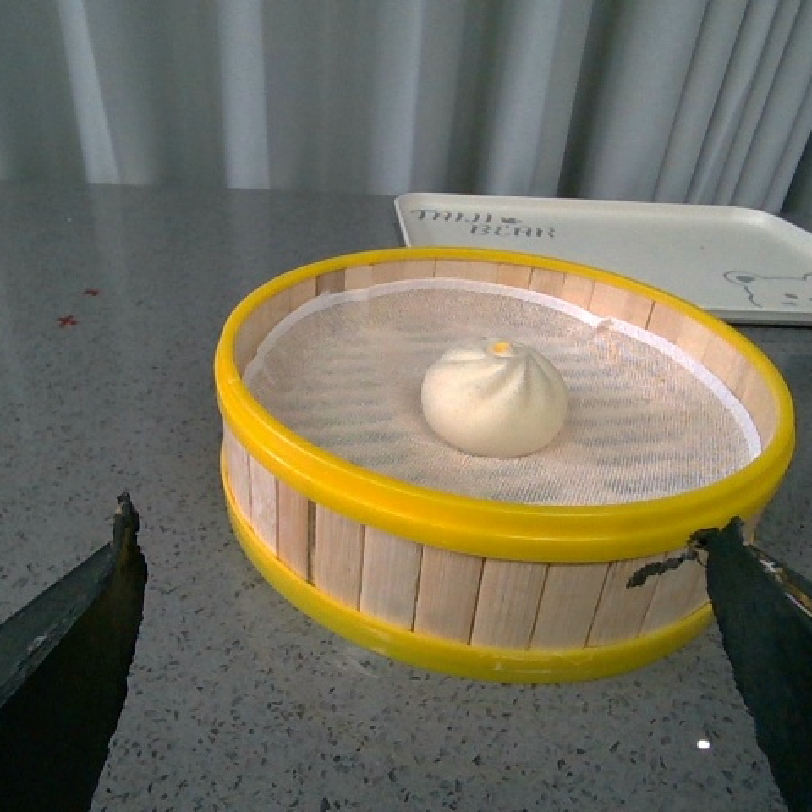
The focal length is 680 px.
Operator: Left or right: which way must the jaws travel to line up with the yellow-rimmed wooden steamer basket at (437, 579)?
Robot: I'm going with right.
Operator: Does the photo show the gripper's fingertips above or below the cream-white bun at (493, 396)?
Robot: In the photo, the gripper's fingertips are below the cream-white bun at (493, 396).
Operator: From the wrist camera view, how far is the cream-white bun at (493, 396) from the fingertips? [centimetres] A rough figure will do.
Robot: approx 16 cm
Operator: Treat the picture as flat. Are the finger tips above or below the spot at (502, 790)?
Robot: The finger tips appear above the spot at (502, 790) in the picture.
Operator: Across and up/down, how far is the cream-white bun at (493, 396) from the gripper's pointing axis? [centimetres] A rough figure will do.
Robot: You'd move 4 cm to the right and 5 cm down.
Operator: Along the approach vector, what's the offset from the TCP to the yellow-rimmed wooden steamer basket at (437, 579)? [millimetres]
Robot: I'd say 65 mm.
